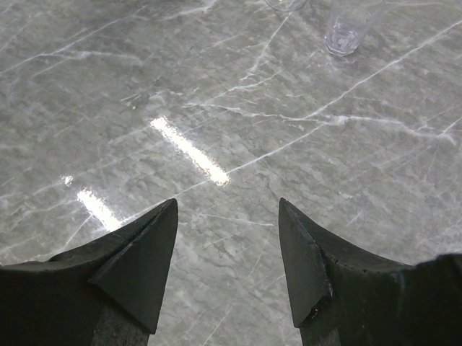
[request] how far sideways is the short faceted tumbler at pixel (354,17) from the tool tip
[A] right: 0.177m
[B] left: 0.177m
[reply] A
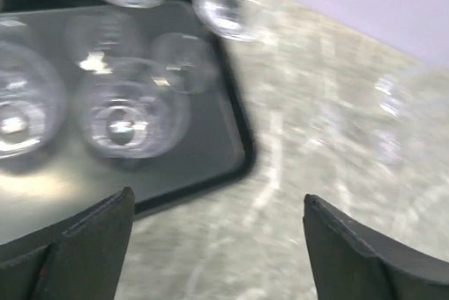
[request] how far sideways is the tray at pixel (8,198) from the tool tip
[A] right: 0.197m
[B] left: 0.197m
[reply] B
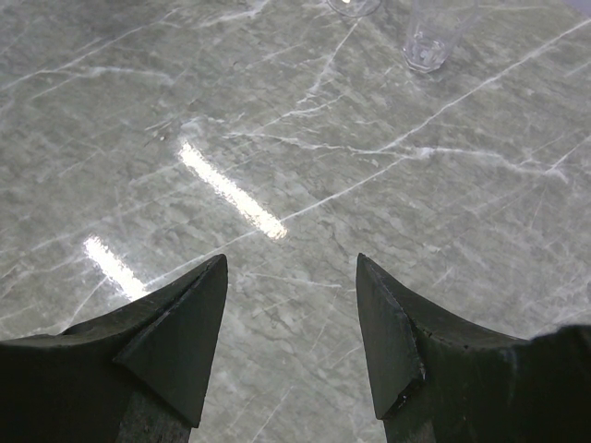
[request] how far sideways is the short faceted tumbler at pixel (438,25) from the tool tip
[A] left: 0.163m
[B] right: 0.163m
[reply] B
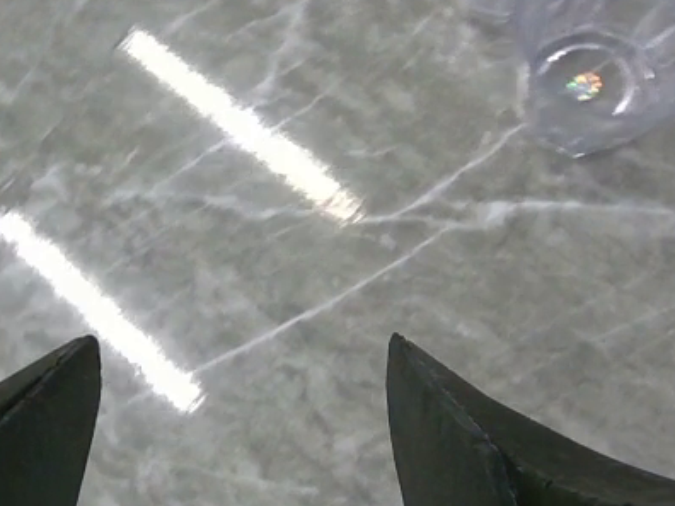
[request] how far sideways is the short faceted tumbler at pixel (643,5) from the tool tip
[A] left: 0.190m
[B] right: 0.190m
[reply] B
